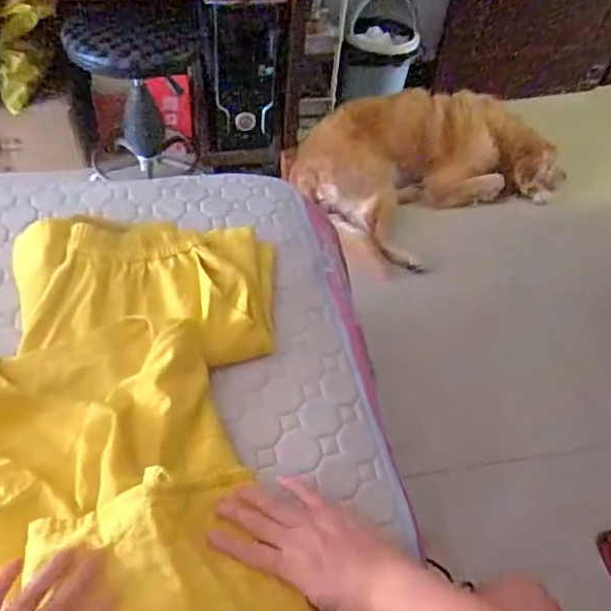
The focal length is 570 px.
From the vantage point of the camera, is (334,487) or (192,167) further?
(192,167)

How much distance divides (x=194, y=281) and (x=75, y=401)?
0.195 m

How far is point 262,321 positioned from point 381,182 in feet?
3.541

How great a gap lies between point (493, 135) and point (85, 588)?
5.594 ft

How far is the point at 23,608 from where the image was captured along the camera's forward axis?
16.55 inches

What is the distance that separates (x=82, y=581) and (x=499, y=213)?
1681 mm

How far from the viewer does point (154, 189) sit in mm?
862

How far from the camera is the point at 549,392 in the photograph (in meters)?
1.530

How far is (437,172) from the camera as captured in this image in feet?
6.080

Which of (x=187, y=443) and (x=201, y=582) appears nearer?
(x=201, y=582)

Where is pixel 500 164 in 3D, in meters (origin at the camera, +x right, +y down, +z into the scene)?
(0.602, -0.436, 1.814)

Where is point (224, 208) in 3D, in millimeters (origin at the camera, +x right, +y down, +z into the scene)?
(-120, -141, 842)

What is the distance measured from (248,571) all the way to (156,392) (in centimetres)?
20.6

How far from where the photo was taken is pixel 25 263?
2.320ft

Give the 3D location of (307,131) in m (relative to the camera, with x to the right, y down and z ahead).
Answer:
(0.005, -0.516, 1.730)

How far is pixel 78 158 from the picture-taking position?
1733mm

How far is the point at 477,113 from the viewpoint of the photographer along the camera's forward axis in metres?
1.773

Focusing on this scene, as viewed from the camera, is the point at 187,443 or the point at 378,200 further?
the point at 378,200

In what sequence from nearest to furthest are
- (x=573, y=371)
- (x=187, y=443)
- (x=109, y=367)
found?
(x=187, y=443)
(x=109, y=367)
(x=573, y=371)

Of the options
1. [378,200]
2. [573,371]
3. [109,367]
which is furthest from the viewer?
[378,200]

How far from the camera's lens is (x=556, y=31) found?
1857mm

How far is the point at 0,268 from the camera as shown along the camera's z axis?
0.734 meters

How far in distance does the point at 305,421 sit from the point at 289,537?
0.160 m
